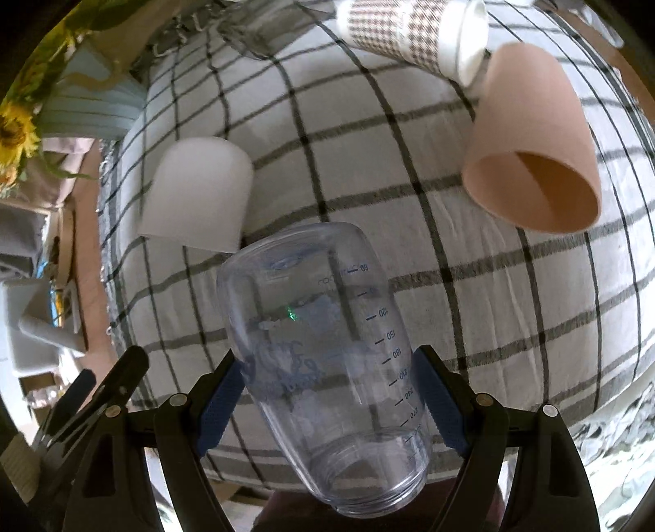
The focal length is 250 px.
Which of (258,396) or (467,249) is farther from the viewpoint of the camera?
(467,249)

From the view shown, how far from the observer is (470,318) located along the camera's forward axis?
0.420 ft

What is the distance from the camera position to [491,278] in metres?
0.12

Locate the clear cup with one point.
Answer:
[327,368]

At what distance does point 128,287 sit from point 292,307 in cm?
23.5

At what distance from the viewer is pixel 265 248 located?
0.322ft

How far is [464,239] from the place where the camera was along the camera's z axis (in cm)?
12.8

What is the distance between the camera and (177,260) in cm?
18.5

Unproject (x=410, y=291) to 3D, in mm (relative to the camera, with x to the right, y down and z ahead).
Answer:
(45, 6, 138)

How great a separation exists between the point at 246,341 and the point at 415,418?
0.08m

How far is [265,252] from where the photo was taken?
9.8 cm

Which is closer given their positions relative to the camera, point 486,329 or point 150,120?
point 486,329

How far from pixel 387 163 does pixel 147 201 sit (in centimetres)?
14.6

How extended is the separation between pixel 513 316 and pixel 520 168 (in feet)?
0.29

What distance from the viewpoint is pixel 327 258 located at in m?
0.10

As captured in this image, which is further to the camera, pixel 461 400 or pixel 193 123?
pixel 193 123

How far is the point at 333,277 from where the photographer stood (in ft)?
0.32

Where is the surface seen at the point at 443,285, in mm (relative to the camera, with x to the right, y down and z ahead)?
(63, 2, 132)
